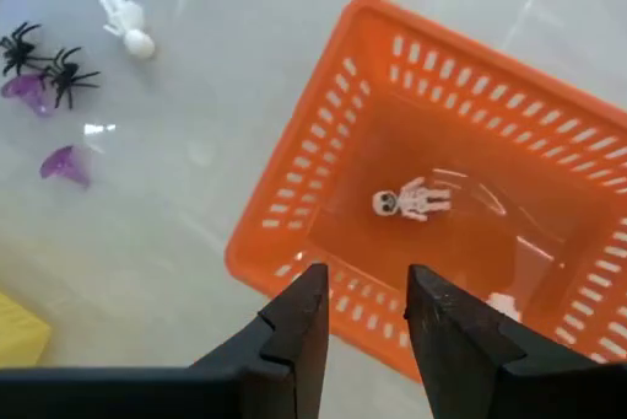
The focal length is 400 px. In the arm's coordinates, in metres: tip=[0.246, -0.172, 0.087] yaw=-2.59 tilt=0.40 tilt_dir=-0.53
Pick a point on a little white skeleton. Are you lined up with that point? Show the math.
Little white skeleton: pixel (421, 200)
Going straight down, the gripper lands at: (396, 257)
Error right in the image ≈ 0.012 m
Error up in the image ≈ 0.027 m
Image right, in the arm's axes = (cos(yaw), sin(yaw)) = (cos(-2.59), sin(-2.59)) = (-0.852, -0.524)
Image up, in the arm's axes = (-sin(yaw), cos(yaw)) = (0.524, -0.852)
Move = error right × image right + error up × image up = 0.012 × (-0.852, -0.524) + 0.027 × (0.524, -0.852) = (0.004, -0.029) m
New position = tip + move = (0.246, -0.172) + (0.004, -0.029) = (0.250, -0.201) m
Distance to move = √(0.004² + (-0.029)²) = 0.029 m
Lined up (within 0.02 m)? 0.029 ≥ 0.02, so no
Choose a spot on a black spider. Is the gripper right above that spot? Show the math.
Black spider: pixel (61, 71)
Going straight down, the gripper lands at: (396, 257)
Error right in the image ≈ -0.182 m
Error up in the image ≈ 0.098 m
Image right, in the arm's axes = (cos(yaw), sin(yaw)) = (cos(-2.59), sin(-2.59)) = (-0.852, -0.524)
Image up, in the arm's axes = (-sin(yaw), cos(yaw)) = (0.524, -0.852)
Move = error right × image right + error up × image up = -0.182 × (-0.852, -0.524) + 0.098 × (0.524, -0.852) = (0.206, 0.012) m
New position = tip + move = (0.246, -0.172) + (0.206, 0.012) = (0.452, -0.160) m
Distance to move = √(0.206² + 0.012²) = 0.206 m
Lined up (within 0.02 m)? 0.206 ≥ 0.02, so no
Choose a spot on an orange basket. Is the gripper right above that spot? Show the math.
Orange basket: pixel (584, 229)
Going straight down, the gripper lands at: (396, 257)
Error right in the image ≈ 0.085 m
Error up in the image ≈ 0.014 m
Image right, in the arm's axes = (cos(yaw), sin(yaw)) = (cos(-2.59), sin(-2.59)) = (-0.852, -0.524)
Image up, in the arm's axes = (-sin(yaw), cos(yaw)) = (0.524, -0.852)
Move = error right × image right + error up × image up = 0.085 × (-0.852, -0.524) + 0.014 × (0.524, -0.852) = (-0.065, -0.056) m
New position = tip + move = (0.246, -0.172) + (-0.065, -0.056) = (0.181, -0.228) m
Distance to move = √((-0.065)² + (-0.056)²) = 0.086 m
Lined up (within 0.02 m)? 0.086 ≥ 0.02, so no
